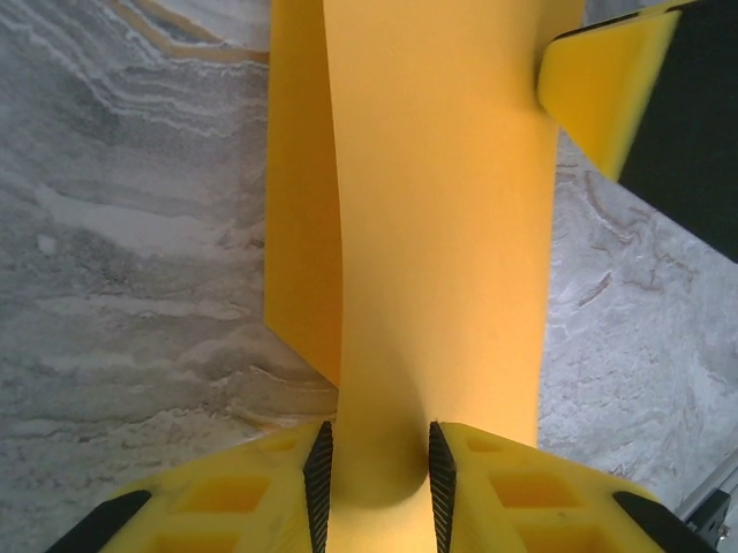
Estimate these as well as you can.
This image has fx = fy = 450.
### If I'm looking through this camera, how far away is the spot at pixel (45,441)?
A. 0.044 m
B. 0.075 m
B

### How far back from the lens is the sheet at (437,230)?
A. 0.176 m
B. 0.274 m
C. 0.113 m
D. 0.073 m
C

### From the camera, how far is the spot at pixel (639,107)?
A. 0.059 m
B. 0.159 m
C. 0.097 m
C

